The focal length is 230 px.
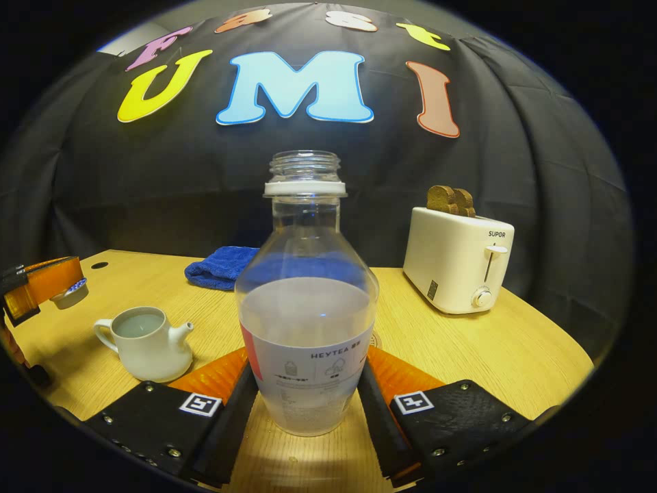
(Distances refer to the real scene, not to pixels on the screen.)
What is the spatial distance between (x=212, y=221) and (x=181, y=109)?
360 millimetres

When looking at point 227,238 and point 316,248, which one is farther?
point 227,238

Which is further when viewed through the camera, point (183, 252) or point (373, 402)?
point (183, 252)

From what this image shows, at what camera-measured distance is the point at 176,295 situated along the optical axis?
284 mm

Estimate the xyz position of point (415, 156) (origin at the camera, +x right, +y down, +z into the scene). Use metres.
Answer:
(0.211, -0.240, 0.442)

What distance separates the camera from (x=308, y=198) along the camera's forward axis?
76 millimetres

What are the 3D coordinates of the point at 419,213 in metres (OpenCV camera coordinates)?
(0.173, -0.070, 0.381)

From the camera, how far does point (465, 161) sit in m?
0.46

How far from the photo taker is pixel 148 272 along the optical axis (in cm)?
34.8

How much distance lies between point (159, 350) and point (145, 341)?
0.050 ft

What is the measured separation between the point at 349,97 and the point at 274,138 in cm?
21.3

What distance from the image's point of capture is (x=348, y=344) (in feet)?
0.24

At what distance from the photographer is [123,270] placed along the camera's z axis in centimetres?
33.3

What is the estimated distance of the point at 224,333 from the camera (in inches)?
8.51

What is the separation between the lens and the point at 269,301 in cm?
7.0

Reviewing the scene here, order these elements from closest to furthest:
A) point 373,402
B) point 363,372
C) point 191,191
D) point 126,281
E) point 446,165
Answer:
point 373,402 < point 363,372 < point 126,281 < point 191,191 < point 446,165

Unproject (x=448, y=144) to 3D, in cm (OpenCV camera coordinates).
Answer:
(32.2, -29.9, 44.2)

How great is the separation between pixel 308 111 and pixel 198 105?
27.4 cm

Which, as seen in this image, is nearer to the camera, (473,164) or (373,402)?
(373,402)

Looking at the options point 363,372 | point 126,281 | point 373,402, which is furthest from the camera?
point 126,281

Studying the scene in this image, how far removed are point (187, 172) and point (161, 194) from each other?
0.10 m

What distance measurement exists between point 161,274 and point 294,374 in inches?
17.23

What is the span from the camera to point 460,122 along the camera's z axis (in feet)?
1.40
